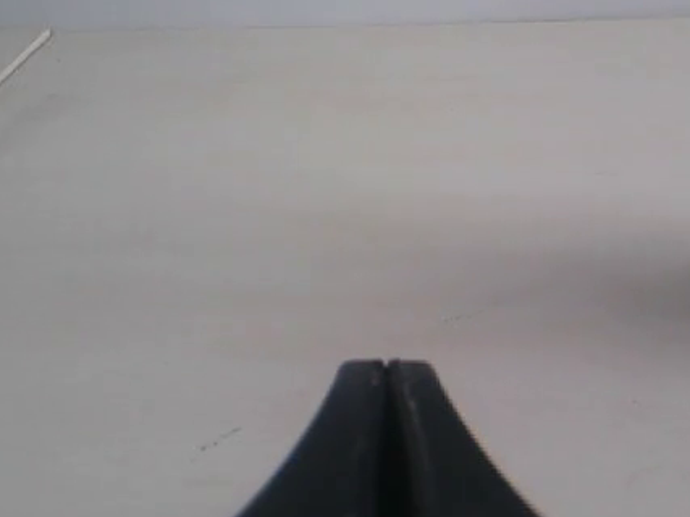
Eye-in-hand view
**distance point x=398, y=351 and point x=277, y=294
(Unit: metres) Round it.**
0.07 metres.

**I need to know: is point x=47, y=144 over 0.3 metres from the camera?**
Yes.

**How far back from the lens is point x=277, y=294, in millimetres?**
404 millimetres.

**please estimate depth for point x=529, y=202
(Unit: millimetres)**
444 millimetres.

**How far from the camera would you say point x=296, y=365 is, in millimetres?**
365 millimetres.

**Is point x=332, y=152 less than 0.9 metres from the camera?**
Yes.

